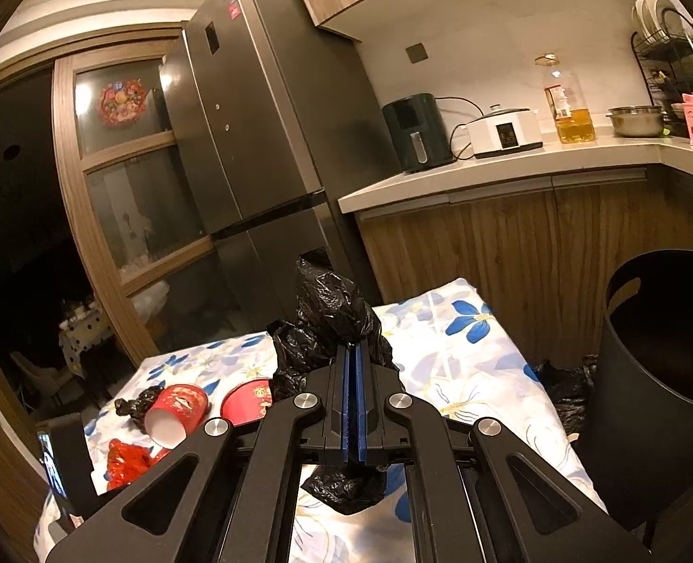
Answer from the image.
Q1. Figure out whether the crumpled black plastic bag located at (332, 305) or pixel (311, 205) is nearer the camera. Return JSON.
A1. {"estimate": "crumpled black plastic bag located at (332, 305)"}

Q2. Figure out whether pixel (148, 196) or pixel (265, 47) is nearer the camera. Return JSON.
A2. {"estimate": "pixel (265, 47)"}

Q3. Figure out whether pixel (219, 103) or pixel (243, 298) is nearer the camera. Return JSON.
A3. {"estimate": "pixel (219, 103)"}

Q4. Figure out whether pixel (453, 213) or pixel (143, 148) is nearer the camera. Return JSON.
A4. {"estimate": "pixel (453, 213)"}

